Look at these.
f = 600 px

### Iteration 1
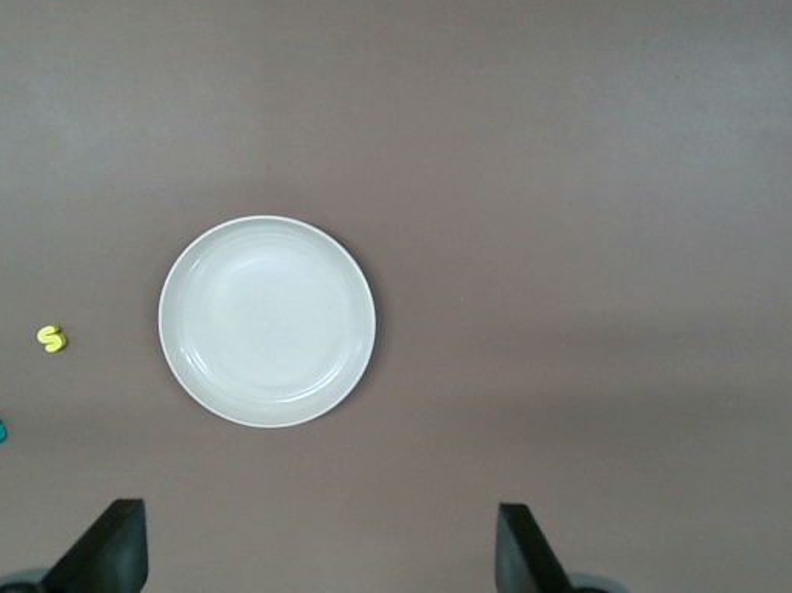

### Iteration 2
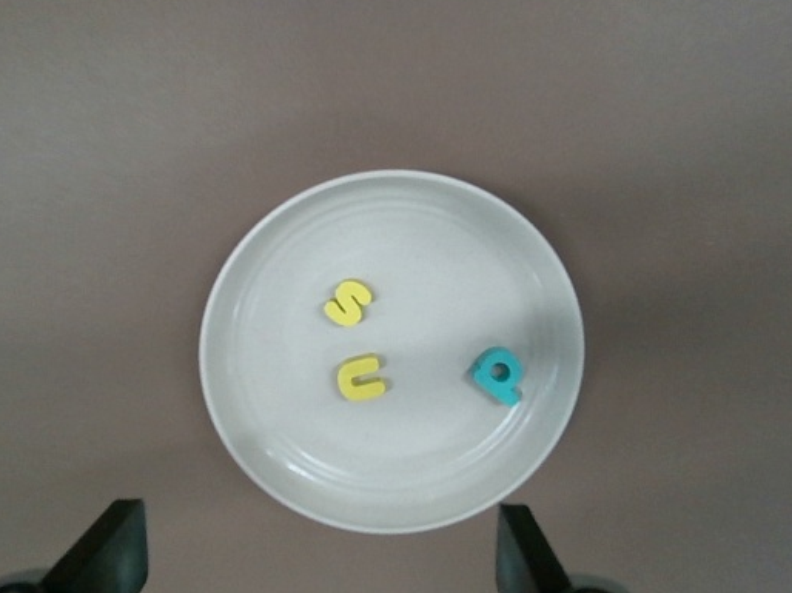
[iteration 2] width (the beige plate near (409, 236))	8 inches
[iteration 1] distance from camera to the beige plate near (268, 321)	22 inches
